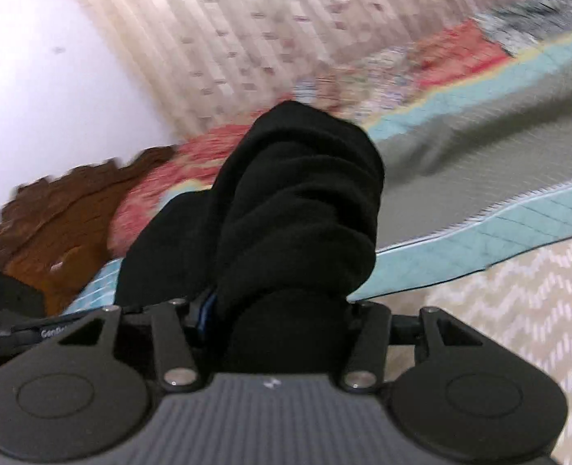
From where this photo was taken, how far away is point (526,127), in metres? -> 0.350 m
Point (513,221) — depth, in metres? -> 0.292 m
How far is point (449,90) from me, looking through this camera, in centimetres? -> 47.1 cm
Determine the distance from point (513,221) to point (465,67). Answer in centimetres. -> 42.9 cm
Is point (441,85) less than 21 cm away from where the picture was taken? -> no
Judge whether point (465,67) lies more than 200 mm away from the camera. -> yes
